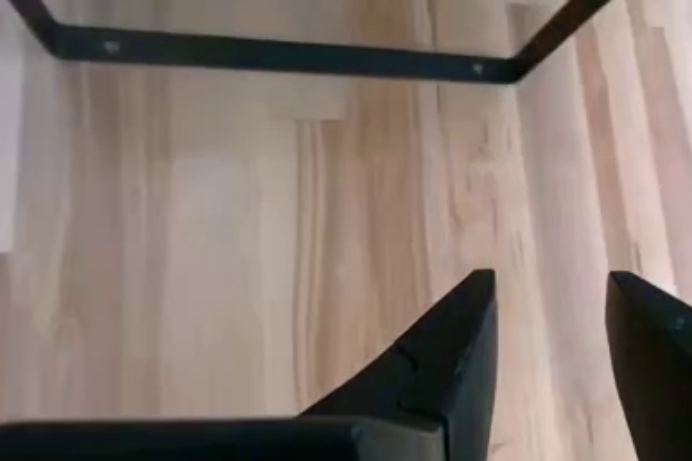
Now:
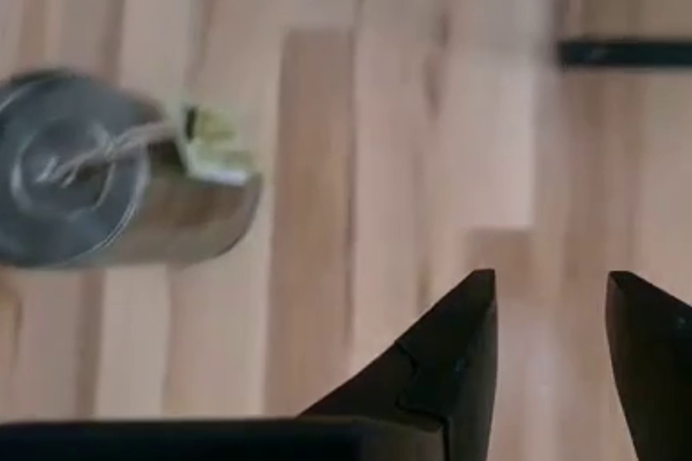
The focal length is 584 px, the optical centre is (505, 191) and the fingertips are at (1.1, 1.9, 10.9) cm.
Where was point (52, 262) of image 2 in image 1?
out of view
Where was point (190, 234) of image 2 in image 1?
out of view
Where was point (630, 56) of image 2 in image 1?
[152, 53]
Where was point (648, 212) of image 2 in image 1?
[177, 221]
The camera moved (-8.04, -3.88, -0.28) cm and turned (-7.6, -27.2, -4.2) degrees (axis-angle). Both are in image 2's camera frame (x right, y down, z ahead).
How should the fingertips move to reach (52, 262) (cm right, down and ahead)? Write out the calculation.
Same point in image 1: out of view, so can't triangulate
Depth ≈ 20.7 cm
Right of the camera ≈ -16.3 cm
Down from the camera ≈ 2.6 cm
From the fingertips = (right, down, depth) - fingertips = (-16.3, 2.6, 20.7) - (1.1, 1.9, 10.9) = (-17.4, 0.7, 9.8) cm
Between the fingers? no
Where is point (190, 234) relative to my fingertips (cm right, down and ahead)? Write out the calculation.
Same point in image 1: out of view, so can't triangulate
Depth ≈ 25.3 cm
Right of the camera ≈ -13.8 cm
Down from the camera ≈ 1.9 cm
From the fingertips = (right, down, depth) - fingertips = (-13.8, 1.9, 25.3) - (1.1, 1.9, 10.9) = (-14.9, 0.0, 14.4) cm
Between the fingers? no
